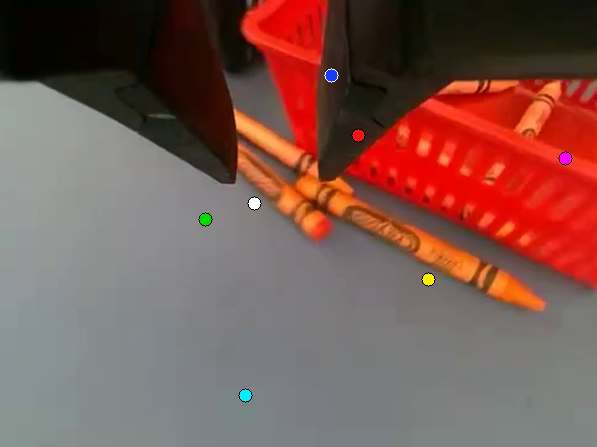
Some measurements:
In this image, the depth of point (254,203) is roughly six inches.
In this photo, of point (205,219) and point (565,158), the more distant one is point (205,219).
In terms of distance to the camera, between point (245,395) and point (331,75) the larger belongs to point (245,395).
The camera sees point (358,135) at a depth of three inches.
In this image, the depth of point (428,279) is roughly five inches.
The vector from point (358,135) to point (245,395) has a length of three inches.
